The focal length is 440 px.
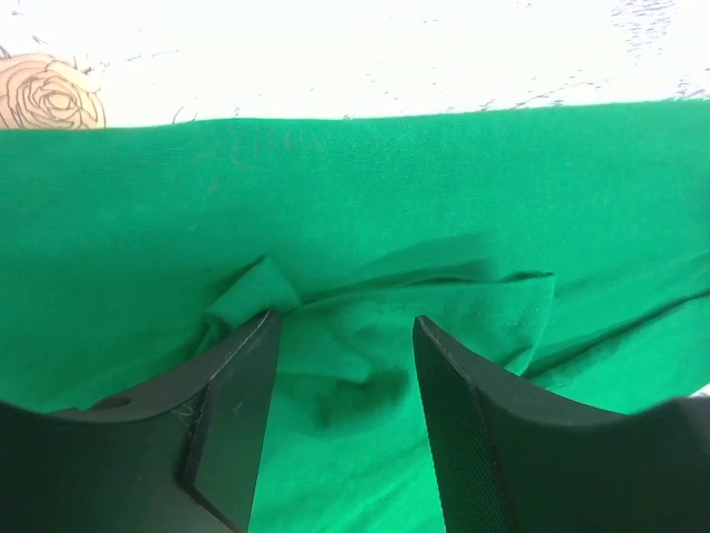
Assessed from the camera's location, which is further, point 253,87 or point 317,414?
point 317,414

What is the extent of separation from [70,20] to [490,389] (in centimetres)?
13.2

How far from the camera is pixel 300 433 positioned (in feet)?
0.575

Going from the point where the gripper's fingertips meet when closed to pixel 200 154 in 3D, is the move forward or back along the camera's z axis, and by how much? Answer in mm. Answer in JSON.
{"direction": "back", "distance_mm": 19}

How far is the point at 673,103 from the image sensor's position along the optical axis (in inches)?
9.47

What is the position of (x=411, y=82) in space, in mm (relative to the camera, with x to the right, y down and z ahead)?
(24, -70, 162)

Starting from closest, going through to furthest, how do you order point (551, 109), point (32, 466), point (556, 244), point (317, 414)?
point (32, 466), point (317, 414), point (551, 109), point (556, 244)

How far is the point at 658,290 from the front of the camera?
0.276m

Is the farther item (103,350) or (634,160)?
(634,160)

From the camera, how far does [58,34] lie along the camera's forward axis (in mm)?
108

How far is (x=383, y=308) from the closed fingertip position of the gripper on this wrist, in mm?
31

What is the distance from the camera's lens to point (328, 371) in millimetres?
171

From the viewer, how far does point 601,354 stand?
266 millimetres

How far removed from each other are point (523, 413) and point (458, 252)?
0.130 m

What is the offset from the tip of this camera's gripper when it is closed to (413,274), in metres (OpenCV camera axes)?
(0.029, -0.016, 0.034)

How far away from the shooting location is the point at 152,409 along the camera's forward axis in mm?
69

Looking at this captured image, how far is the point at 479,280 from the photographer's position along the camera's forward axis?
0.659ft

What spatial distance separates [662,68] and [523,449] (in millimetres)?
268

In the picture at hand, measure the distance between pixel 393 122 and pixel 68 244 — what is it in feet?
0.374

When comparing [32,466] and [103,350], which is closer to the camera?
[32,466]

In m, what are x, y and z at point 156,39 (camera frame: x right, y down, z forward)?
(-0.052, -0.064, 0.119)

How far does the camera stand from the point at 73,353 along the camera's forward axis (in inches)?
5.02

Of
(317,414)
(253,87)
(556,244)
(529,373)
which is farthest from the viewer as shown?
(529,373)

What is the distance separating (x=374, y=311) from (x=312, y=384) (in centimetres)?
3.9

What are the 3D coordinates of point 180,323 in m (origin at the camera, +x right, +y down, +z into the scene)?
(-0.054, 0.017, 0.141)

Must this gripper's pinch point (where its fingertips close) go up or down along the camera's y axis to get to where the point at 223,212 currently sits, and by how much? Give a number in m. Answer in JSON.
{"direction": "up", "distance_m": 0.036}

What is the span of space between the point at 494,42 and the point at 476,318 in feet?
0.385
